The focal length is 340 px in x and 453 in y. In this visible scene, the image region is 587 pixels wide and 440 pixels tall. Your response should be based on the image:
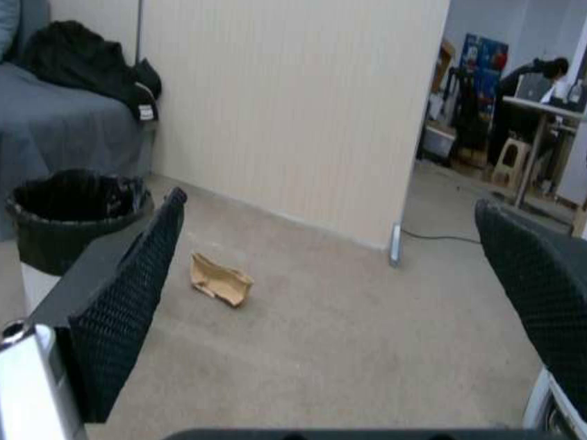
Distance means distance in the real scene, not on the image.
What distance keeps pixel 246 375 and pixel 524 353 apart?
966mm

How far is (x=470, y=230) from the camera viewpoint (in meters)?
2.197

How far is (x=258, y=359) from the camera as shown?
0.854 metres

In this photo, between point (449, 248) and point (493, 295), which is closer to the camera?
point (493, 295)

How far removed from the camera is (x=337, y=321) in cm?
105.6

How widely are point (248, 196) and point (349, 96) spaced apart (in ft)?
1.973

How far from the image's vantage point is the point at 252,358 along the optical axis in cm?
85.1

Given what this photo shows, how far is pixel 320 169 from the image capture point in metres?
1.590

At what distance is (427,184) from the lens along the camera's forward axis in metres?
3.123

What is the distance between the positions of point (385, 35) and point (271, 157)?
2.102ft

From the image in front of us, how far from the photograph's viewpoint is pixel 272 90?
1552 mm

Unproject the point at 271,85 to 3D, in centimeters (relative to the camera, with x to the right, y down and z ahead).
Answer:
(-10.0, -46.0, 154.8)

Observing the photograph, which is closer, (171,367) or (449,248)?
(171,367)

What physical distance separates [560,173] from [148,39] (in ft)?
16.542

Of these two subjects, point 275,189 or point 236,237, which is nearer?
point 236,237

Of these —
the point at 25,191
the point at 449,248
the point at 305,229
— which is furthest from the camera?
the point at 449,248

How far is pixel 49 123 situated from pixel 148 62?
67.9 centimetres

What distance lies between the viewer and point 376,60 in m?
1.446

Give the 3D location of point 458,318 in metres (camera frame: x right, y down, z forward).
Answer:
(0.607, 0.274, 1.233)

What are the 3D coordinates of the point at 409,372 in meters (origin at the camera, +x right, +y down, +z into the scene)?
(0.322, 0.317, 0.933)

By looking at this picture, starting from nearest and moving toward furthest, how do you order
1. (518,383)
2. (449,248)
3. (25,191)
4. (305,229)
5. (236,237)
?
(25,191)
(518,383)
(236,237)
(305,229)
(449,248)

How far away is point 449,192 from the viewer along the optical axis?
3061mm

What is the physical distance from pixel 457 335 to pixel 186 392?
88.0cm
